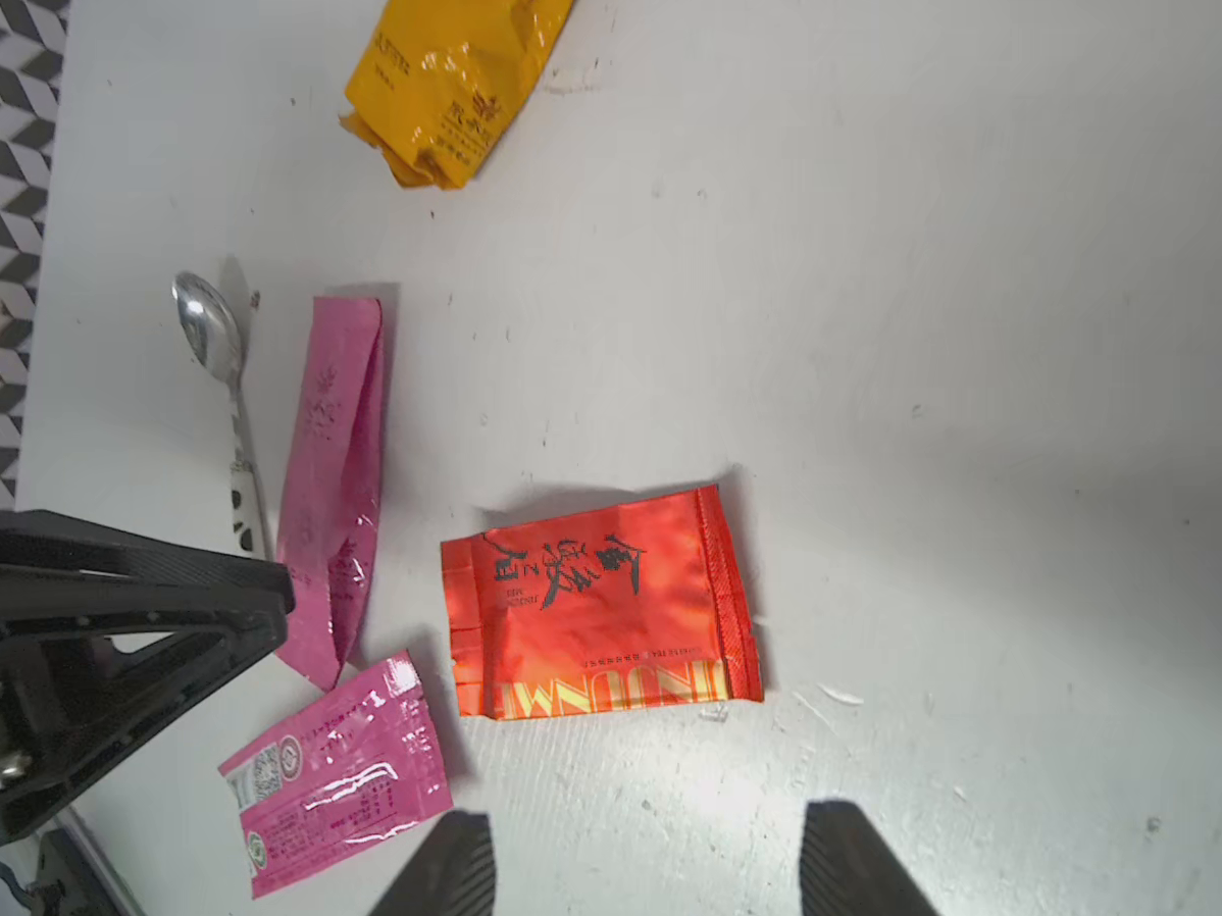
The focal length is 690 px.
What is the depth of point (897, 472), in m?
0.158
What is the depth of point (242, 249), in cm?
32.7
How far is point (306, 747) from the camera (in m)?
0.266
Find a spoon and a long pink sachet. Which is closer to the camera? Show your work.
Spoon: at (209, 324), depth ≈ 33.3 cm
Long pink sachet: at (339, 779), depth ≈ 25.5 cm
Depths: 25.5 < 33.3
Closer: long pink sachet
